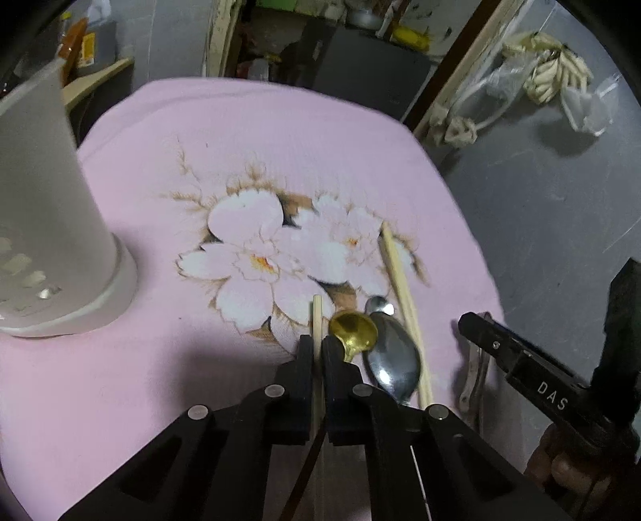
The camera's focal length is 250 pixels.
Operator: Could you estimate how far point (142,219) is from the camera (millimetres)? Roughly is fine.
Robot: approx. 136 mm
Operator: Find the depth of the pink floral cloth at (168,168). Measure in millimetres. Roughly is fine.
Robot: approx. 158 mm
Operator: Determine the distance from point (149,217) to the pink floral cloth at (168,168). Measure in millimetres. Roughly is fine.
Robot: approx. 50 mm
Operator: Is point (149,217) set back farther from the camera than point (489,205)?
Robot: no
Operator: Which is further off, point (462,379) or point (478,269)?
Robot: point (478,269)
